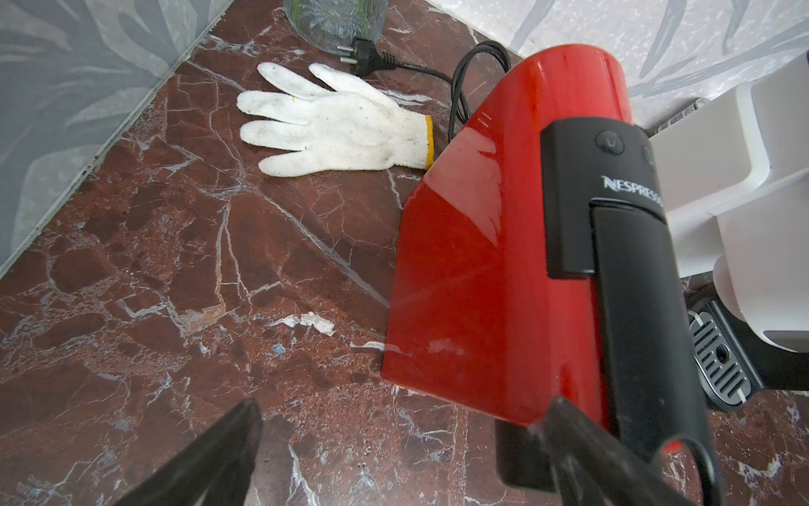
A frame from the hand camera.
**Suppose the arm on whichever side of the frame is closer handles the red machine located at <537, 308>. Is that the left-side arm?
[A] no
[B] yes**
A

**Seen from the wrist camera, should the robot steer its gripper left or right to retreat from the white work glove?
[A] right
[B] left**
A

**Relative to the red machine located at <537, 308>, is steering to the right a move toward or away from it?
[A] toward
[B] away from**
A

